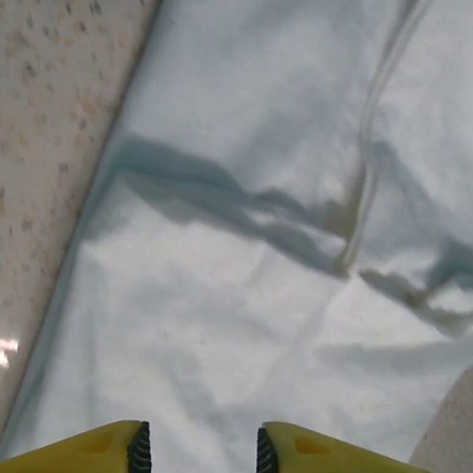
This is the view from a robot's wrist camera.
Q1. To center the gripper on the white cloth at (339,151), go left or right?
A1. Right for the white cloth at (339,151).

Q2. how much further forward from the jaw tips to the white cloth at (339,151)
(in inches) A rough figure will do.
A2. Something like 5 in.

